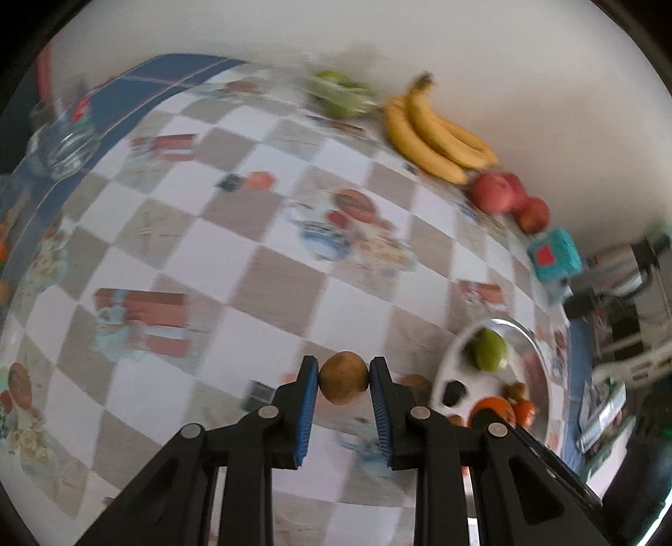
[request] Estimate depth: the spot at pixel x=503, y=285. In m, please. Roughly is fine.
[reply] I'd estimate 0.32 m.
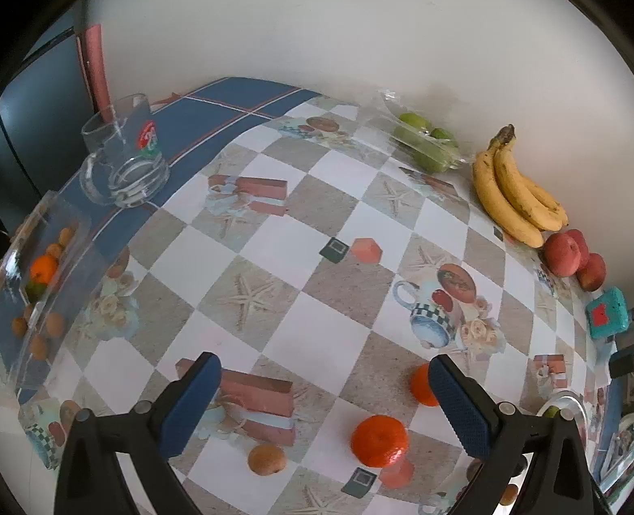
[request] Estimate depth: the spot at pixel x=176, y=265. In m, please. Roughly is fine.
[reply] I'd estimate 0.20 m.
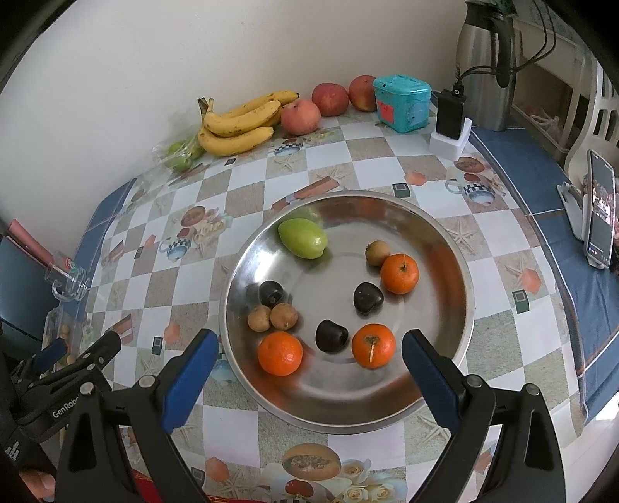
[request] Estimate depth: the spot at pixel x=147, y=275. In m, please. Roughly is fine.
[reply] I'd estimate 0.32 m.
